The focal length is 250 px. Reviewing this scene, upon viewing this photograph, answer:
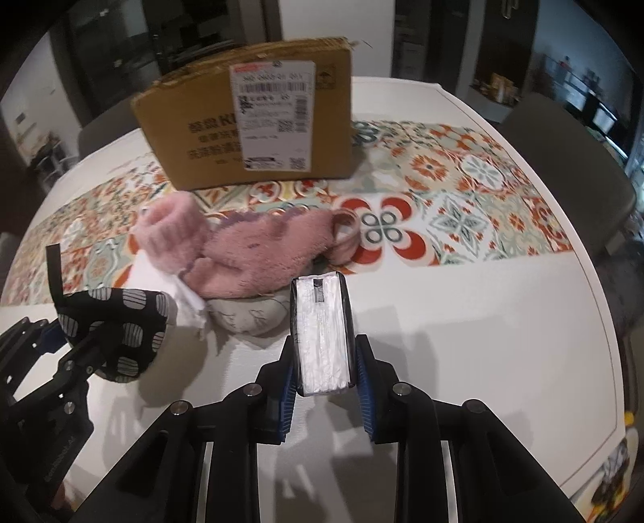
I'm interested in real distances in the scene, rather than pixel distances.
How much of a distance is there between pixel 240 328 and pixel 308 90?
0.661 ft

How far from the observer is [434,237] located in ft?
0.735

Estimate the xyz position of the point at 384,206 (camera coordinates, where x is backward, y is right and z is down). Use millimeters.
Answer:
(-246, 61, -74)

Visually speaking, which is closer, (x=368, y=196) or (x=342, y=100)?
(x=342, y=100)

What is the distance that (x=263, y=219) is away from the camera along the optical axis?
0.179 meters

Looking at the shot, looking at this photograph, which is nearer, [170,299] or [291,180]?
[170,299]

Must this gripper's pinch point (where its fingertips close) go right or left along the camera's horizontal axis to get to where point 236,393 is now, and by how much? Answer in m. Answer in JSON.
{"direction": "left", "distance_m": 0.030}

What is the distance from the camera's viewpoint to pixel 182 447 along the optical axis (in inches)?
1.84

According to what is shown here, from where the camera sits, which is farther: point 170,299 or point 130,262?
point 130,262

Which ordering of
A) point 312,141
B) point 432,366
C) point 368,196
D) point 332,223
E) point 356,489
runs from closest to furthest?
point 356,489 → point 432,366 → point 332,223 → point 312,141 → point 368,196

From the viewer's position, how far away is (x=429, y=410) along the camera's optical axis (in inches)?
2.44

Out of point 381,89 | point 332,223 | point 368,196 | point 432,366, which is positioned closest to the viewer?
point 432,366

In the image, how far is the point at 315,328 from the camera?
102 mm

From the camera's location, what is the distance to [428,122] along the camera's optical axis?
350mm

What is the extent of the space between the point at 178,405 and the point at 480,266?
0.249 metres

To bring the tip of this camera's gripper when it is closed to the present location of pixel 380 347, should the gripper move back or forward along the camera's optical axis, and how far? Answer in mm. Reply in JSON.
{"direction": "forward", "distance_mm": 48}

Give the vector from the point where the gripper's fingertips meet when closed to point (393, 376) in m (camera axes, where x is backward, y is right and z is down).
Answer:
(0.047, 0.023, -0.001)

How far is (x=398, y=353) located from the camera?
17.4 centimetres

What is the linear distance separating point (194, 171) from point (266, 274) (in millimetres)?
191

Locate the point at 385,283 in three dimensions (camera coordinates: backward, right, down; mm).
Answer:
(-202, 50, 6)

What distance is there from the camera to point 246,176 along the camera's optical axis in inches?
10.27

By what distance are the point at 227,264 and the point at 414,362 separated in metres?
0.157

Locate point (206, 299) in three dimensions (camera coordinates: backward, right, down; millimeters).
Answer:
(-188, -99, 18)

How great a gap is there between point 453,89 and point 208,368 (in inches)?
122.34

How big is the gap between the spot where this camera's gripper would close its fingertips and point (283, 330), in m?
0.066

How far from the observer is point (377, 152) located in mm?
296

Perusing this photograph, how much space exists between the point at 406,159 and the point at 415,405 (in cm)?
30.6
